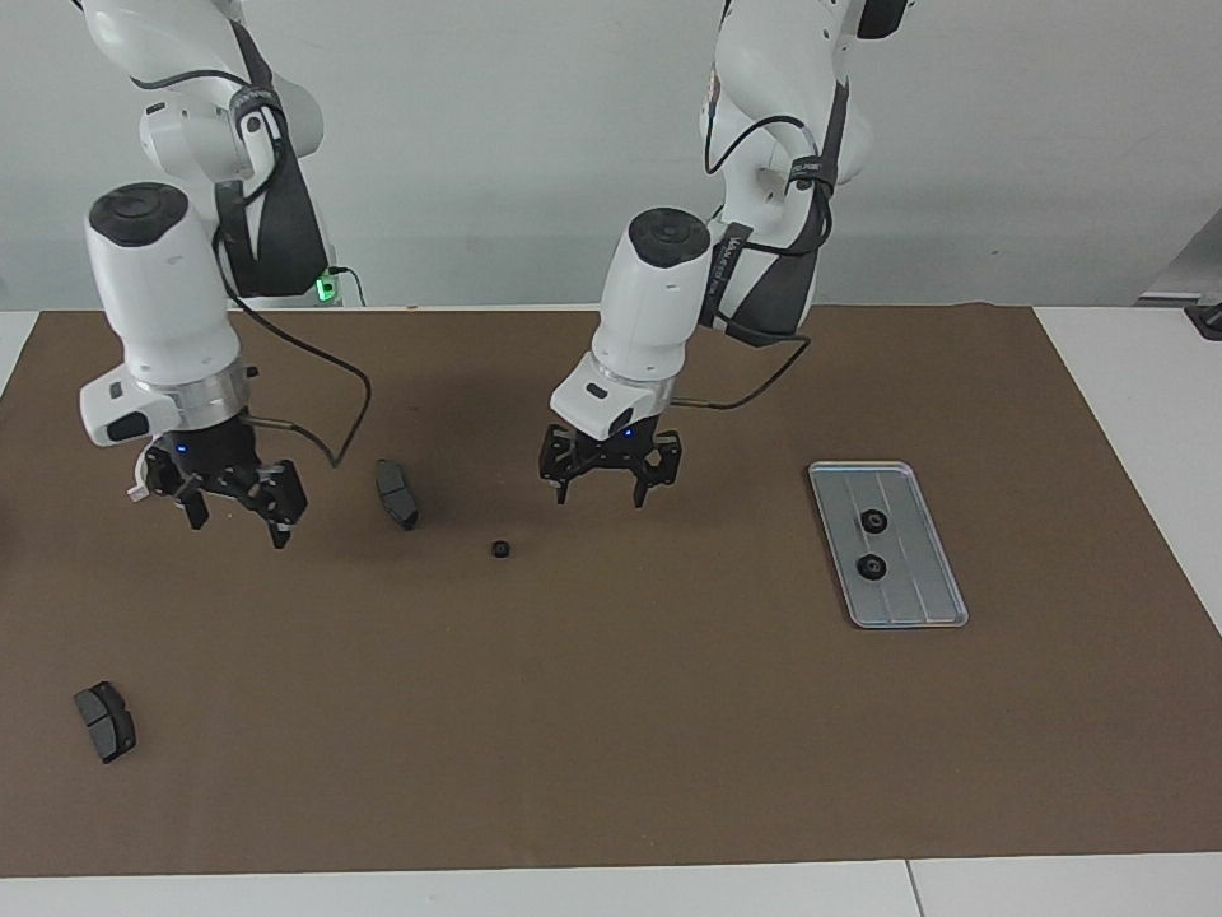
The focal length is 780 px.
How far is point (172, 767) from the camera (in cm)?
82.8
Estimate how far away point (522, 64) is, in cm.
156.3
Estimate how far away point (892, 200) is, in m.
1.865
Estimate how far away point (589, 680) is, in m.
0.894
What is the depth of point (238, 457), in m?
0.685
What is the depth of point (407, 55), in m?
1.542
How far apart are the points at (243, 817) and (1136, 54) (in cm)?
212.1
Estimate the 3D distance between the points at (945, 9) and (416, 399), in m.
1.306
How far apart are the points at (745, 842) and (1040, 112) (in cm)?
171.2
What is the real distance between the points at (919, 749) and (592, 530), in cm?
43.9
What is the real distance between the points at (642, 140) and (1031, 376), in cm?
92.6
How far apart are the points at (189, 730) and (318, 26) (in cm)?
128.8
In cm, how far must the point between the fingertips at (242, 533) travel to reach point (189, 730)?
24.6
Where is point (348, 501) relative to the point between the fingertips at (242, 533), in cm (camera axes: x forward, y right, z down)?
24.4, 5.3, -1.9
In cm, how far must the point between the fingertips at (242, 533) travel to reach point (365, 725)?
25.6
